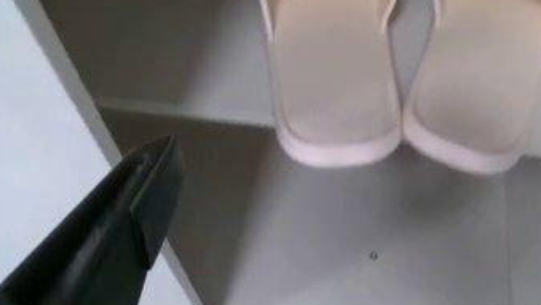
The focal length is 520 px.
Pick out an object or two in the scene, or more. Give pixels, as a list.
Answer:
- cream slippers [476, 71]

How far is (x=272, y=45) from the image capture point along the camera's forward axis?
32.2 centimetres

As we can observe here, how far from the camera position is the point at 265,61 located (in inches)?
13.14

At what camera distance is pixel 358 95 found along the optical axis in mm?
294

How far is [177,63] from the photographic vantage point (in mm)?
339

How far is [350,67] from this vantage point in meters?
0.31
